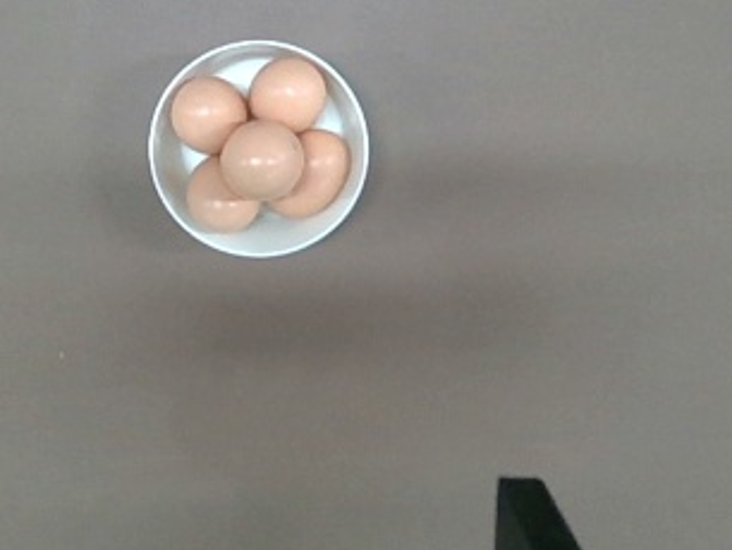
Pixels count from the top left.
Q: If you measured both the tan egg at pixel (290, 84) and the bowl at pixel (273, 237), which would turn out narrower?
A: tan egg
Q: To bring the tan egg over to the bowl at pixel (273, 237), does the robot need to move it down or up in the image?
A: down
